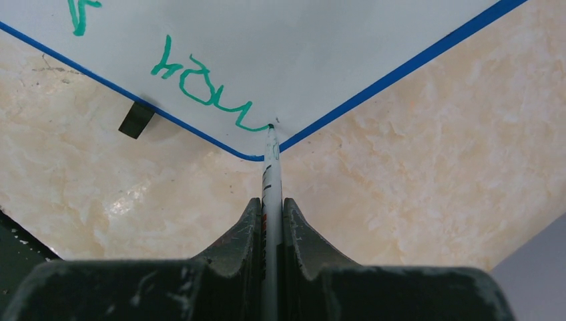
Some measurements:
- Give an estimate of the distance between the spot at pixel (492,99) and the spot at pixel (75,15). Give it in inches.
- approx. 14.9 inches
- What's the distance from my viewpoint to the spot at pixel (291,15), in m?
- approx. 0.118 meters
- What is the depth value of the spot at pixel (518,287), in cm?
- approx. 43.8 centimeters
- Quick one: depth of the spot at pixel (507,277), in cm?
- approx. 43.5 centimeters
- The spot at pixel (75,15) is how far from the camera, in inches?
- approx. 5.5 inches
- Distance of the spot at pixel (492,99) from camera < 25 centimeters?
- no
